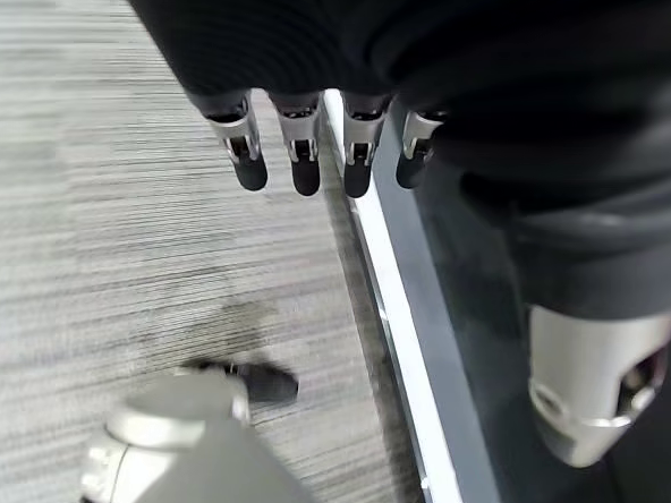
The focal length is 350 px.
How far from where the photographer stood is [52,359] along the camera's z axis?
0.512 metres

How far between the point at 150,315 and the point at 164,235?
0.428ft

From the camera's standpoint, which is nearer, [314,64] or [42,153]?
[314,64]

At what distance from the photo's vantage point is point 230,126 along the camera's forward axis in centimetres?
13.0

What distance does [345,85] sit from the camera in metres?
0.083

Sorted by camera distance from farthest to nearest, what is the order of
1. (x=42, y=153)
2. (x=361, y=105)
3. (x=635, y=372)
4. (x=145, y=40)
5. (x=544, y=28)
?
(x=145, y=40) → (x=42, y=153) → (x=361, y=105) → (x=635, y=372) → (x=544, y=28)

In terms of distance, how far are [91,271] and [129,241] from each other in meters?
0.068

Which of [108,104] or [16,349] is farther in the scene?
[108,104]

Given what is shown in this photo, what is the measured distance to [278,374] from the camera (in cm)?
54.9

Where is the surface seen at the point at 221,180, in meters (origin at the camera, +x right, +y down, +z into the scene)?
(-0.198, -0.123, 0.640)

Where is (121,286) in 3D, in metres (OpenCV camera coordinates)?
(-0.323, 0.054, 0.557)

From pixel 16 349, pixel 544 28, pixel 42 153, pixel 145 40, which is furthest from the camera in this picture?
pixel 145 40

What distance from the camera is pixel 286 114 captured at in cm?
14.5

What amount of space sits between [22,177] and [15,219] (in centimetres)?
6.8

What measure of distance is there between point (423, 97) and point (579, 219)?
3.4 centimetres

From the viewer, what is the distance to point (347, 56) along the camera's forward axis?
7.0cm

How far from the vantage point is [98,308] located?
54.3 centimetres

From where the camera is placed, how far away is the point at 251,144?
14.9 centimetres

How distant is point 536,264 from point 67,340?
632 millimetres

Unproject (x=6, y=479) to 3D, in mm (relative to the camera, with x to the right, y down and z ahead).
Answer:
(-423, 294, 457)

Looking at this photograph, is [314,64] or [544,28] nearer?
[544,28]

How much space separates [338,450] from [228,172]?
0.498 meters

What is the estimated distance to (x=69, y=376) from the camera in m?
0.509
